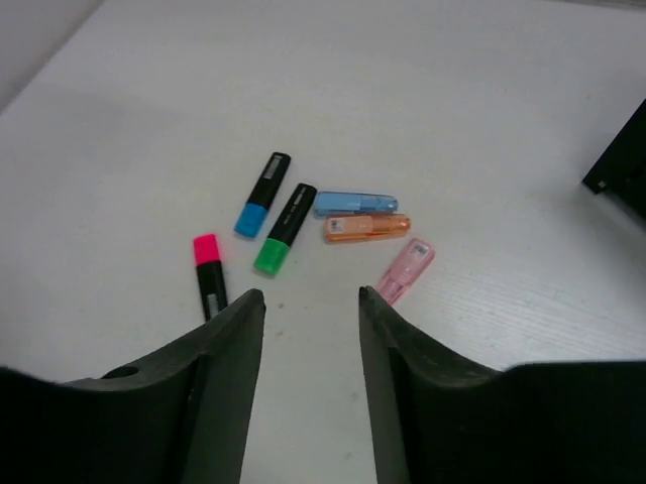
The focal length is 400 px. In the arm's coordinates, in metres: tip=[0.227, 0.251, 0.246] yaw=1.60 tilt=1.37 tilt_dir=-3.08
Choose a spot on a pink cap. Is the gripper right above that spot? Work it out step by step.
Pink cap: pixel (414, 259)
Where the gripper would land: (366, 386)
Gap right in the picture ≈ 0.053 m
Gap up in the picture ≈ 0.108 m
Picture right, in the arm's axes = (cos(yaw), sin(yaw)) = (cos(1.60), sin(1.60)) = (-0.029, 1.000)
Picture up, in the arm's axes = (-sin(yaw), cos(yaw)) = (-1.000, -0.029)
Move = gap right · picture right + gap up · picture up = 0.053 · (-0.029, 1.000) + 0.108 · (-1.000, -0.029) = (-0.110, 0.050) m
New position = tip + move = (0.227, 0.251) + (-0.110, 0.050) = (0.117, 0.301) m
Distance to move = √((-0.110)² + 0.050²) = 0.121 m
Lined up (within 0.02 m)? 0.121 ≥ 0.02, so no
